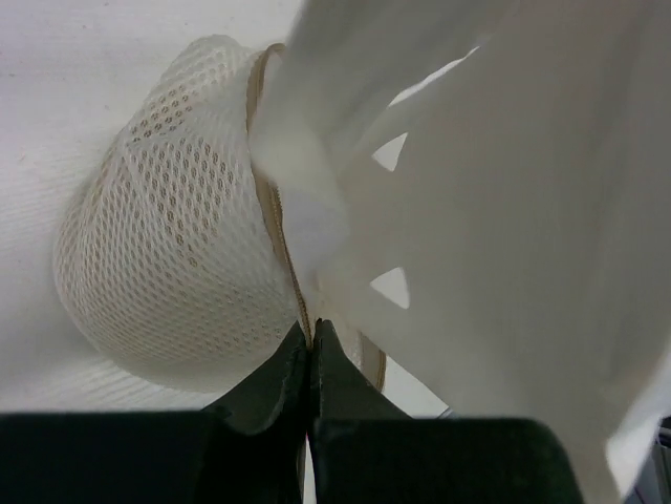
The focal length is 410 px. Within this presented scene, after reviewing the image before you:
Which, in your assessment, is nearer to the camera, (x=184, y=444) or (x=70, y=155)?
(x=184, y=444)

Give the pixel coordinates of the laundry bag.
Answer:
(168,263)

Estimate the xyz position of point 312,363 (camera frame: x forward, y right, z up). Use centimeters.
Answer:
(10.2, -0.7, -2.7)

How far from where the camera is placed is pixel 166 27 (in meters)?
0.264

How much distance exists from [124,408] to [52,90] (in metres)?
0.186

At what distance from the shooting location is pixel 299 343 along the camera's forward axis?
114 millimetres

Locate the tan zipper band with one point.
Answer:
(274, 226)

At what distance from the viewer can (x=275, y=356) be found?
104 millimetres

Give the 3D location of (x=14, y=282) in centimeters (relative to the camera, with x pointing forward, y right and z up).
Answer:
(21.2, -17.2, -1.4)

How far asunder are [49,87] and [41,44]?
0.077ft

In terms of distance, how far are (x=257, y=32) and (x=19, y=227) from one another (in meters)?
0.207

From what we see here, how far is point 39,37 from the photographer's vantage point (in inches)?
8.80

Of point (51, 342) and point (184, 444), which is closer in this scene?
point (184, 444)

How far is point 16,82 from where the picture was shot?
0.216m

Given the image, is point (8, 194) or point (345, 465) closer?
point (345, 465)

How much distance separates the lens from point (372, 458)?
0.031 m

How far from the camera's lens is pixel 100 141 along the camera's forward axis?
0.238 meters

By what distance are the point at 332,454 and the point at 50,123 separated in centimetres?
26.6

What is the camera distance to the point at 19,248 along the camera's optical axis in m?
0.214
